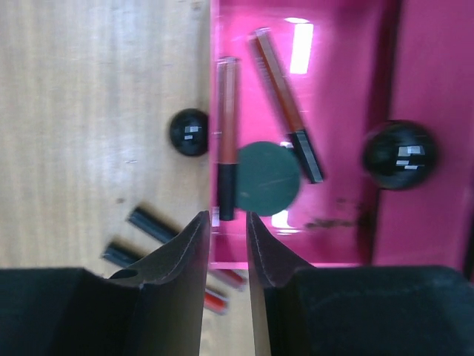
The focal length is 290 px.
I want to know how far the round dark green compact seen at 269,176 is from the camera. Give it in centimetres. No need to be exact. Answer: 20 centimetres
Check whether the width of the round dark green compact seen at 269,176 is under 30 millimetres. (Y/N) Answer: N
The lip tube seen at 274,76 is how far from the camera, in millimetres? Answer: 181 millimetres
